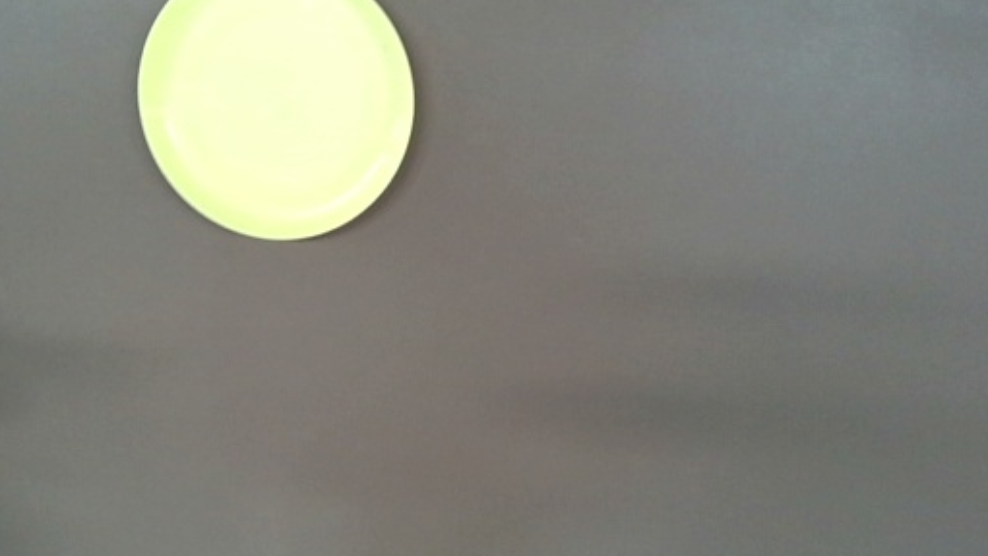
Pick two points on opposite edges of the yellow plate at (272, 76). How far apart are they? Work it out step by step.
Physical size: about 18.6 cm
Edges: (138, 96), (413, 96)
Apparent size = 413 - 138 = 275 px
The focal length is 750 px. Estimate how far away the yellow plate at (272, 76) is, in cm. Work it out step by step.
Depth = focal length * physical size / apparent size = 750 * 18.6 / 275 = 50.7 cm
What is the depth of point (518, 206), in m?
0.536
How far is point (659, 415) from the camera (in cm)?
58.7
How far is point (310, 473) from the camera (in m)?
0.610
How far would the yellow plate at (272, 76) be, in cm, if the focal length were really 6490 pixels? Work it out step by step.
Depth = focal length * physical size / apparent size = 6490 * 18.6 / 275 = 439.0 cm
